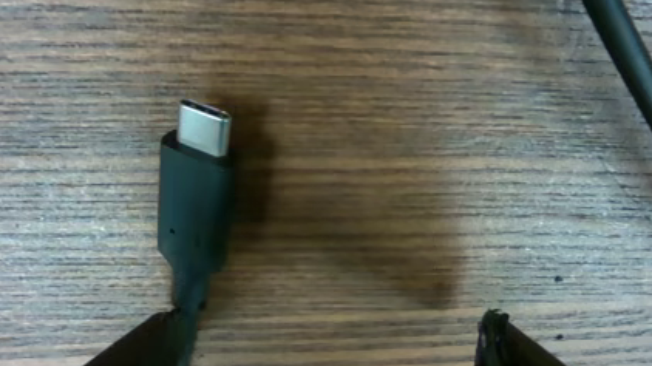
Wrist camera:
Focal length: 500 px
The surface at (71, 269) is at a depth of 9.4 cm.
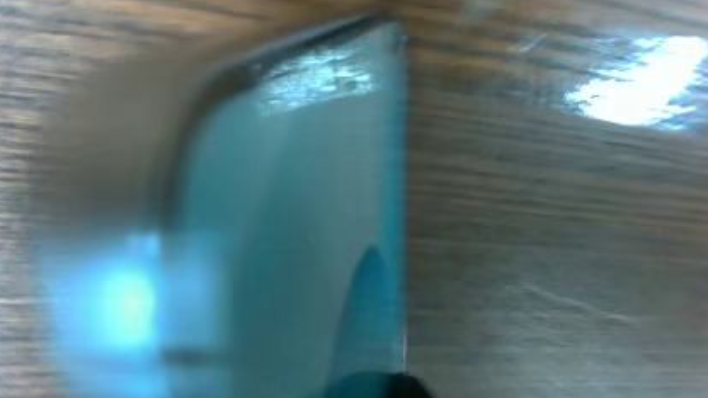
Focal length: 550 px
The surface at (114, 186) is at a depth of 8.5 cm.
